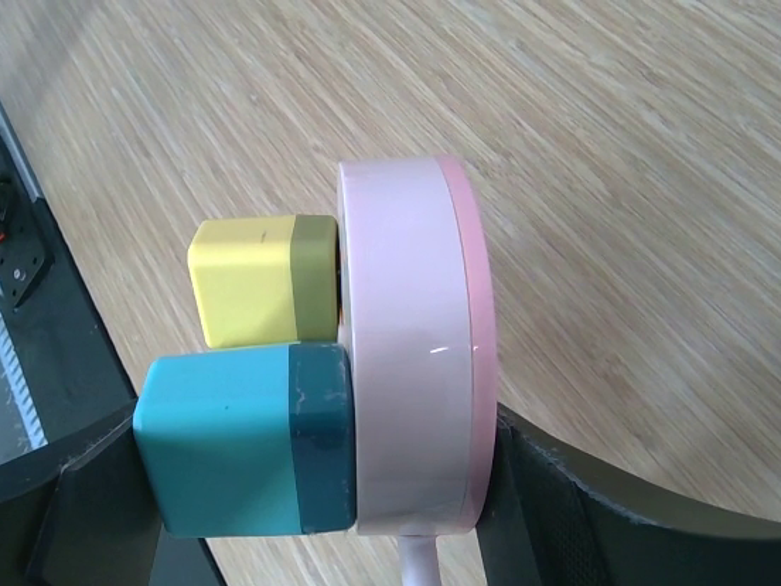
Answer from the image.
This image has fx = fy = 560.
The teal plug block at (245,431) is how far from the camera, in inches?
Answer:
about 4.3 inches
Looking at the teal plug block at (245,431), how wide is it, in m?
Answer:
about 0.044 metres
